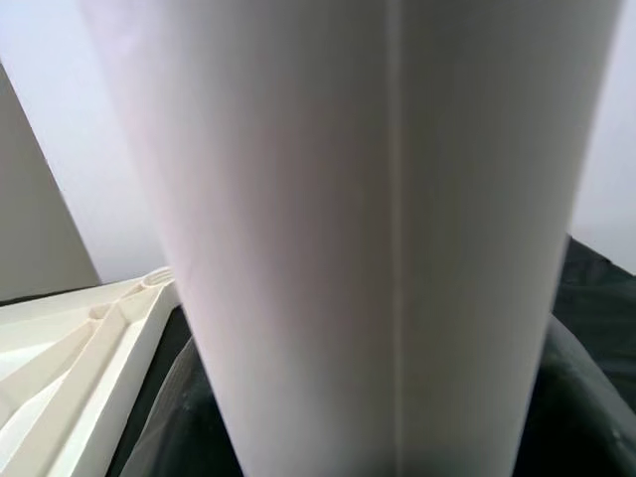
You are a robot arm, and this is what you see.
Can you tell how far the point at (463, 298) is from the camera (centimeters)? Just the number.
5.3
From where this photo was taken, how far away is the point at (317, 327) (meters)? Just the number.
0.054
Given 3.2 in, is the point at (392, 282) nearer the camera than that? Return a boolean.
true
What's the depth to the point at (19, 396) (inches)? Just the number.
14.4
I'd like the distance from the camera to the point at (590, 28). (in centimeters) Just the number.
4.5
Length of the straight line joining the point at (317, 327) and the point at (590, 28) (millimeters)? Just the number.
48
